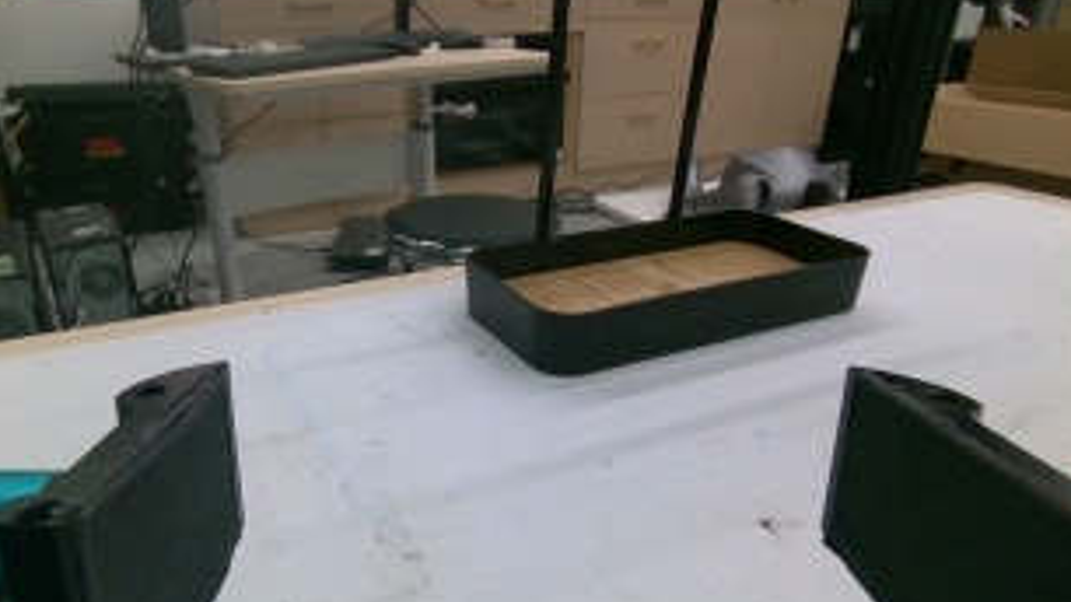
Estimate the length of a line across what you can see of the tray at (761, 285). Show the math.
Actual span ≈ 19.9 cm
Edges: (478, 319), (865, 259)
Span in pixels = √((865 − 478)² + (319 − 259)²) = 392 px
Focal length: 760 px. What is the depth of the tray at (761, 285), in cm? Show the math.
Distance = focal length × actual span ÷ span in pixels = 760 × 19.9 ÷ 392 = 38.6 cm
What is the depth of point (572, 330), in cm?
33.3
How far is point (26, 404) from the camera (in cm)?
32.5
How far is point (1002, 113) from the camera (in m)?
1.60
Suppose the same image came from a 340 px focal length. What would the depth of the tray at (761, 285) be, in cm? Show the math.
Distance = focal length × actual span ÷ span in pixels = 340 × 19.9 ÷ 392 = 17.3 cm
